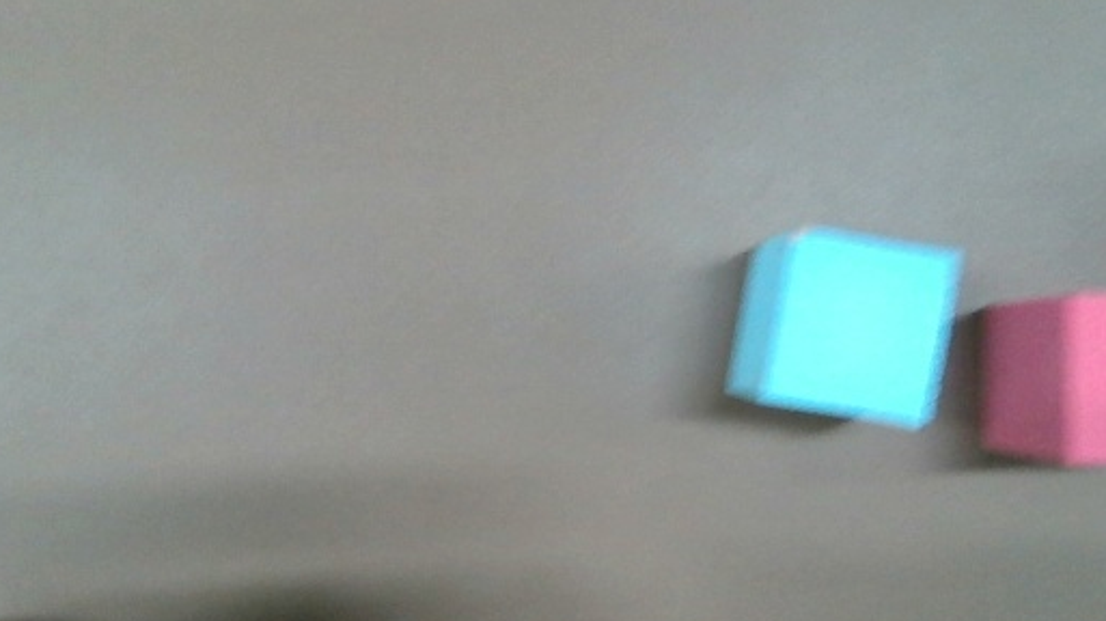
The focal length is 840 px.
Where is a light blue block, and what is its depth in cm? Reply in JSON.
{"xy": [846, 322], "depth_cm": 28.9}
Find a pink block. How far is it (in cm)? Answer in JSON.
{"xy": [1094, 376], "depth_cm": 28.6}
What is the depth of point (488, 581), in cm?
34.9
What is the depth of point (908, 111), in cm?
34.6
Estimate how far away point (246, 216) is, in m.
0.353
